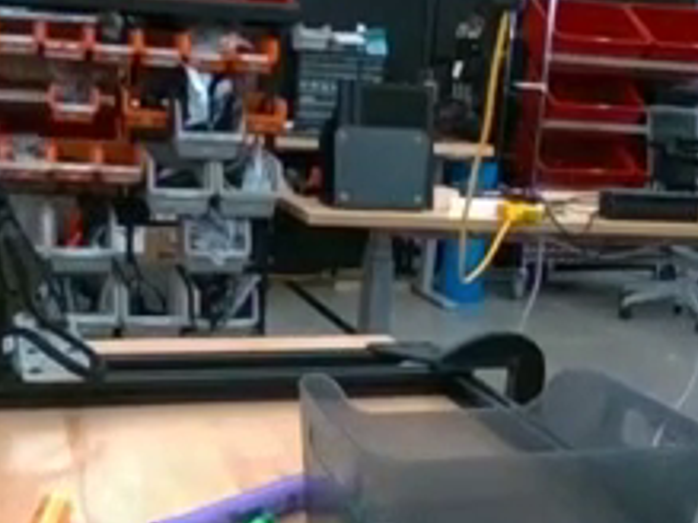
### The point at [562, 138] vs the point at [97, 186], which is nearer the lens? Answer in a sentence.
I'd say the point at [97, 186].

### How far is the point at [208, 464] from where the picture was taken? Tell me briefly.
Around 0.66 m.

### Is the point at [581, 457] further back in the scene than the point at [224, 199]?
No

